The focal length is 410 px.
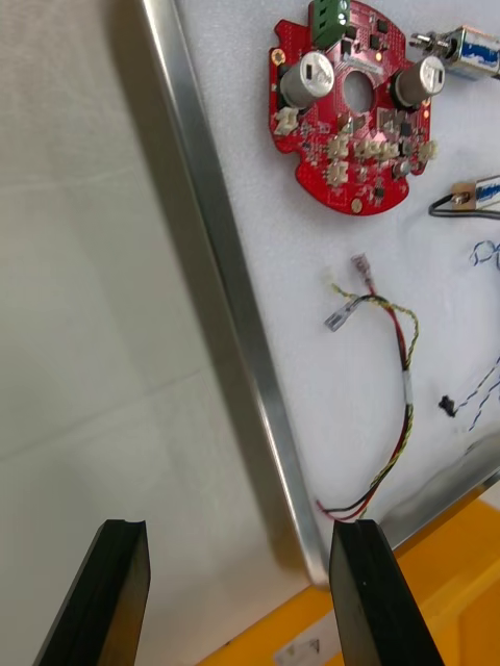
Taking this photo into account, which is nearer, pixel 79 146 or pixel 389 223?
pixel 79 146

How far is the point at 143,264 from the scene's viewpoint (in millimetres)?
174

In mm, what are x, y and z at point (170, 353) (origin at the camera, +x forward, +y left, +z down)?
(190, 33, 10)

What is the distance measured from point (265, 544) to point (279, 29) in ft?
0.889

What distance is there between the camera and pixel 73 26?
0.141m

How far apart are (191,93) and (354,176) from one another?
7.8 cm

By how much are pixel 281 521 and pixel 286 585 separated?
0.055m

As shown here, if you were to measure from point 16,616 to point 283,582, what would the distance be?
160 millimetres

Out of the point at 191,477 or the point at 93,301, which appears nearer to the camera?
the point at 93,301

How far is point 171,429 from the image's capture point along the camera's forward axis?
20.1 centimetres

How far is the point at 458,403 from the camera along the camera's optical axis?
0.305 m

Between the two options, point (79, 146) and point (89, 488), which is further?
point (89, 488)

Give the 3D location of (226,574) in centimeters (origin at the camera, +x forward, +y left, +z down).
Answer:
(24.4, 0.9, 14.5)

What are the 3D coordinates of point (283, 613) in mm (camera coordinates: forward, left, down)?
(270, -28, 187)

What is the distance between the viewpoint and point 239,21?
16.5 centimetres

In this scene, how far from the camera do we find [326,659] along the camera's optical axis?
0.240 m

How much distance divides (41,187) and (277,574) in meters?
0.259

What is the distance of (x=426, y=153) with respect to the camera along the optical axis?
0.642 feet

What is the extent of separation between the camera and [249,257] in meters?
0.196

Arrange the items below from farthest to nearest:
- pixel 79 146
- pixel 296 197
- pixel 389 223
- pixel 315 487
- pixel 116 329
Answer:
pixel 315 487 > pixel 389 223 > pixel 296 197 > pixel 116 329 > pixel 79 146

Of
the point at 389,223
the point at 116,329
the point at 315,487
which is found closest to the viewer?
the point at 116,329

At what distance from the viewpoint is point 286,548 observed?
263 mm

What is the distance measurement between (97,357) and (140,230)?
56 mm
